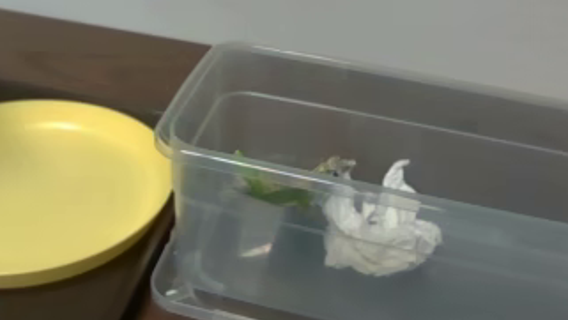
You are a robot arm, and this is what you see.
Looking at this photo, what's the depth of the surface at x=48, y=299?
[1] 0.306 meters [2] 0.633 meters
Answer: 1
Figure out whether the surface at x=232, y=184 or the surface at x=7, y=103 is nearer the camera.
[1] the surface at x=7, y=103 [2] the surface at x=232, y=184
Answer: 2
I'm trying to figure out if the surface at x=404, y=165 or the surface at x=191, y=177 is closer to the camera. Which?
[1] the surface at x=191, y=177 [2] the surface at x=404, y=165
Answer: 1
how far the surface at x=7, y=103 from the surface at x=191, y=177
[1] 0.224 meters [2] 0.468 meters
Answer: 1
